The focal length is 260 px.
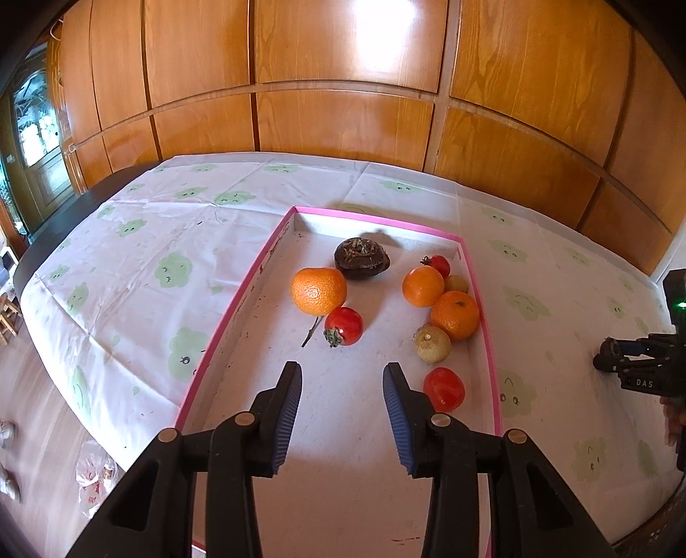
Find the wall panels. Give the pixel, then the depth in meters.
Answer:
(343, 120), 0.427 meters

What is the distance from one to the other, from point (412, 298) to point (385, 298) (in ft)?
0.09

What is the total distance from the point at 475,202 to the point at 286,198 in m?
0.31

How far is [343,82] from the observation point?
369 millimetres

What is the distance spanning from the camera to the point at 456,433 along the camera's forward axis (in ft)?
0.22

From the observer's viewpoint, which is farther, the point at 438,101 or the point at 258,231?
the point at 438,101

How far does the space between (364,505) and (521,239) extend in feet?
1.31

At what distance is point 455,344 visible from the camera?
19.7 centimetres

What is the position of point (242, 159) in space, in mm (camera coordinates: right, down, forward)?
(-204, -288, 463)

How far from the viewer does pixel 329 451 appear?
0.465 ft

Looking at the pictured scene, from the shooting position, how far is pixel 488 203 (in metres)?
0.39

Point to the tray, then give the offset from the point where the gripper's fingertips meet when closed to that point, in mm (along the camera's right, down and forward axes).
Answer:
(388, 444), offset (30, 56, 16)

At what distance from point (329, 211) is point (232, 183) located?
0.733 feet

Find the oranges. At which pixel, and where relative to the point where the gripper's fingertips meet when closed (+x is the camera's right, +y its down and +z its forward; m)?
[318,291], offset (-0.015, -0.040, 0.051)

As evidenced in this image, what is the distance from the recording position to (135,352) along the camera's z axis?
17.4 cm

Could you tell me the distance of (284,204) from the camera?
0.33 m

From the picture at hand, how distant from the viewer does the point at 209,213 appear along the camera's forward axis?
31.7 cm

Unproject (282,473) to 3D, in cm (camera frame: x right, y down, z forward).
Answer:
(-3.5, 10.4, 13.0)

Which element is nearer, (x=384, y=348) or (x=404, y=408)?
(x=404, y=408)

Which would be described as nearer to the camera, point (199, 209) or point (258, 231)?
point (258, 231)

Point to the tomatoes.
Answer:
[344,326]
